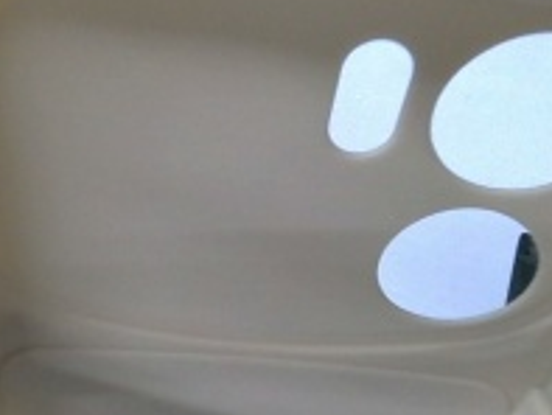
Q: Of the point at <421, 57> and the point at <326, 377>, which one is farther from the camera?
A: the point at <326, 377>
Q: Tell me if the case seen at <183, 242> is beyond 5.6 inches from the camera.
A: no
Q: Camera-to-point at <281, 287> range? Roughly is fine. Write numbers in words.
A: three inches
